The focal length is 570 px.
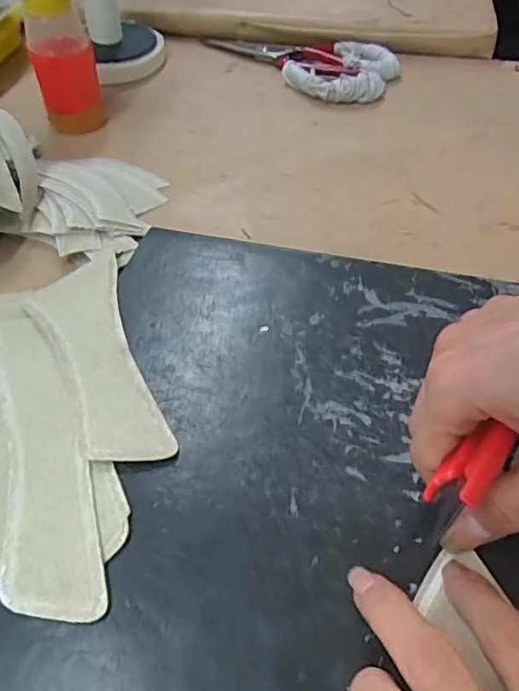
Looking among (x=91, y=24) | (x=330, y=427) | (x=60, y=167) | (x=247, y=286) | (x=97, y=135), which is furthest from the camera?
(x=91, y=24)

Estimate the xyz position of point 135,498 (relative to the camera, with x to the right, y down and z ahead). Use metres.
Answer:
(-0.054, 0.066, 0.254)

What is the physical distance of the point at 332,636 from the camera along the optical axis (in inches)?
8.66

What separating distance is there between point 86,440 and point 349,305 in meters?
0.159

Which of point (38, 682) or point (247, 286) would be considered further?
point (247, 286)

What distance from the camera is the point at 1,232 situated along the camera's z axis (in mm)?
395

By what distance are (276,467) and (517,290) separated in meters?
0.179

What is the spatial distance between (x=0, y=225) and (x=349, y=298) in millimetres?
247

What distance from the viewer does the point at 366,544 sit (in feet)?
0.789

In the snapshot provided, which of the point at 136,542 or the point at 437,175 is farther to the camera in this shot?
the point at 437,175

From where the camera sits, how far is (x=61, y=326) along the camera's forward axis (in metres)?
0.311

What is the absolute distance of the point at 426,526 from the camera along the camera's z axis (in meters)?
0.243

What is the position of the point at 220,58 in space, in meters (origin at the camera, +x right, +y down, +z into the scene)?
(-0.041, -0.307, 0.584)

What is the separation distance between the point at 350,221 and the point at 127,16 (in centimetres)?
41.2

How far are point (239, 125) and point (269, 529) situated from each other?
0.372 m

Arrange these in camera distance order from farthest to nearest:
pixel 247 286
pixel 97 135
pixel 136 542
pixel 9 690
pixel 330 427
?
pixel 97 135
pixel 247 286
pixel 330 427
pixel 136 542
pixel 9 690

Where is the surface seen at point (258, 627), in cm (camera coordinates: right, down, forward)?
(0.0, 10.6, 22.3)

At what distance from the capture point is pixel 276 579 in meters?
0.234

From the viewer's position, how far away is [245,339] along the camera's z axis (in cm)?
31.0

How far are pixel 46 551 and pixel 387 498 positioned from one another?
14.4 centimetres

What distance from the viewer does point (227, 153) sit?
18.46 inches

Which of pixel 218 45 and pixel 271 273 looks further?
pixel 218 45

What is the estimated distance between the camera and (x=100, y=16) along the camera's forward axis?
55.1 cm
